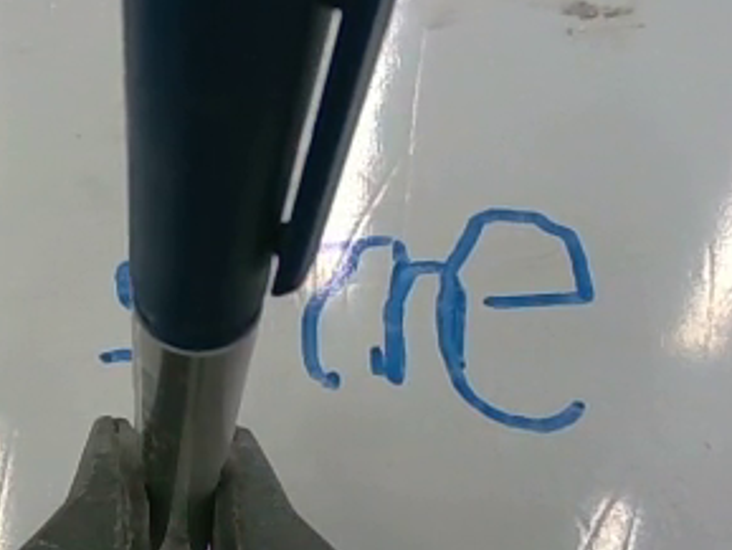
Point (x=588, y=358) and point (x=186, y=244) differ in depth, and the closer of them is point (x=186, y=244).
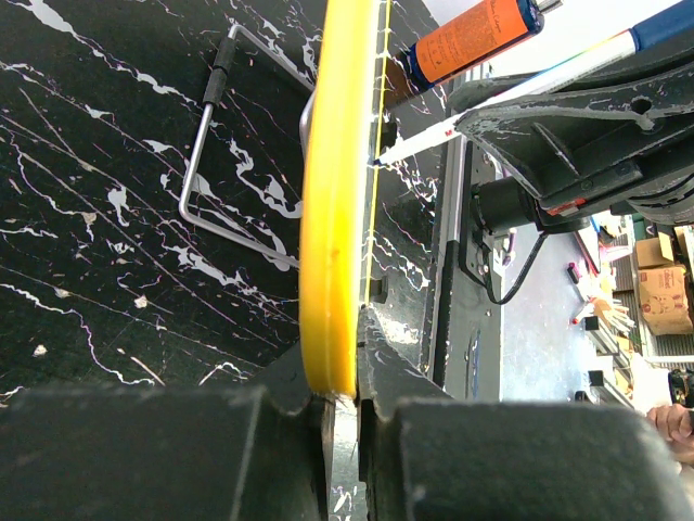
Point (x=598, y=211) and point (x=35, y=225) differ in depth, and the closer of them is point (x=35, y=225).
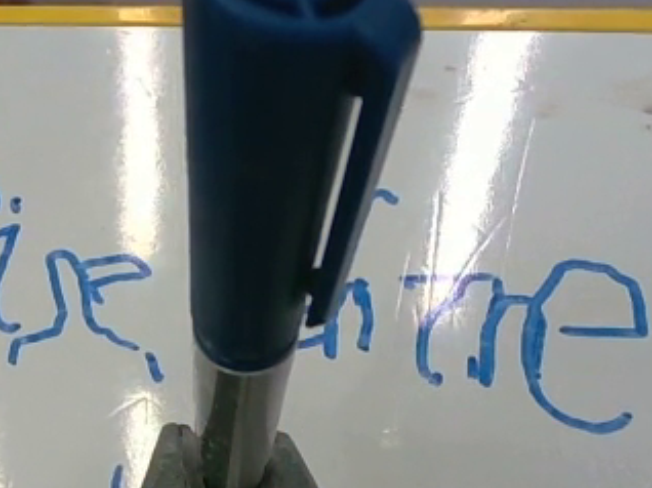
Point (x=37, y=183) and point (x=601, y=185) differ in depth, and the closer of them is point (x=601, y=185).
